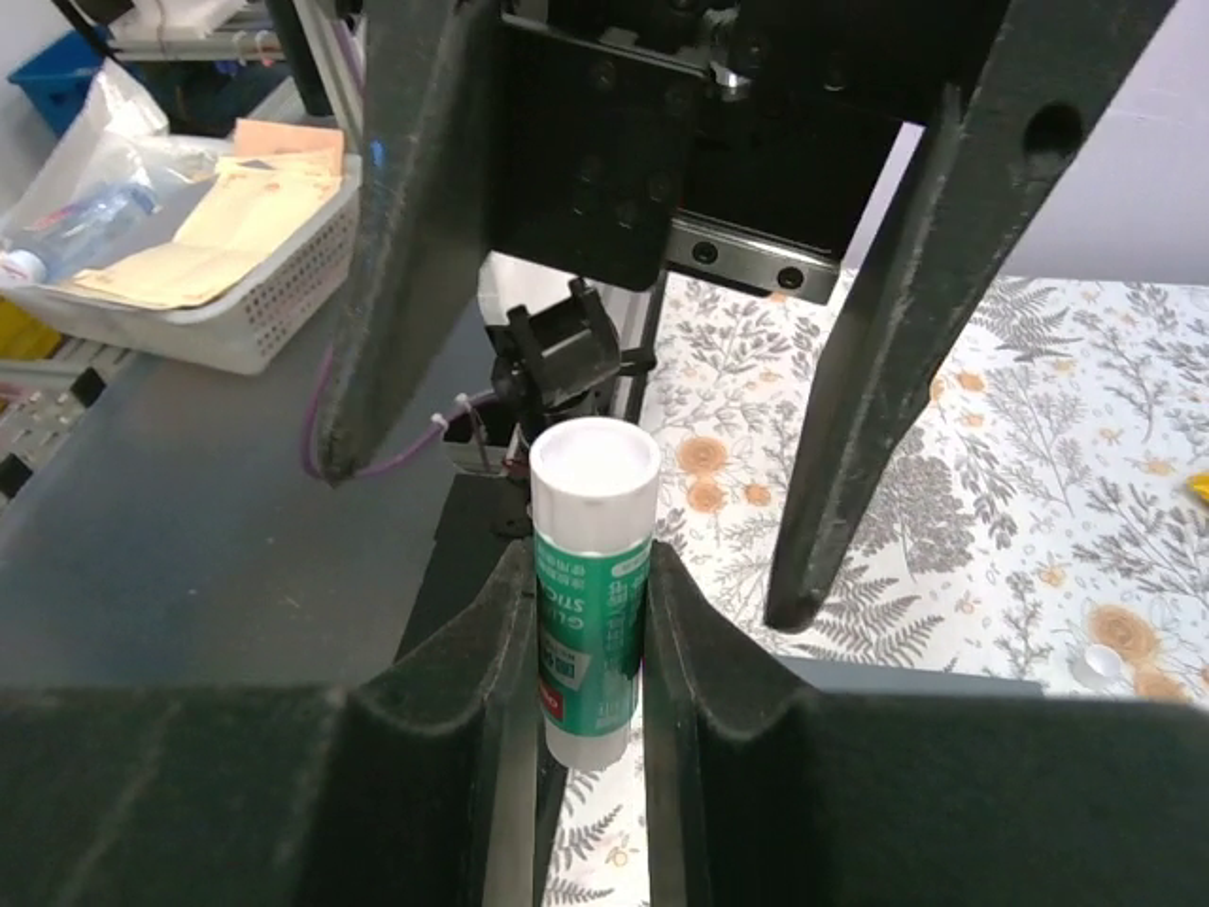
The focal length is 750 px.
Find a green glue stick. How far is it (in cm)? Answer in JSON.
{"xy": [594, 467], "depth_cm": 10.9}
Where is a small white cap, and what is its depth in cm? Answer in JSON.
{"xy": [1098, 666], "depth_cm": 44.1}
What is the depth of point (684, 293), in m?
0.72
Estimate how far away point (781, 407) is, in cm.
61.7
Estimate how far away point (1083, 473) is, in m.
0.55
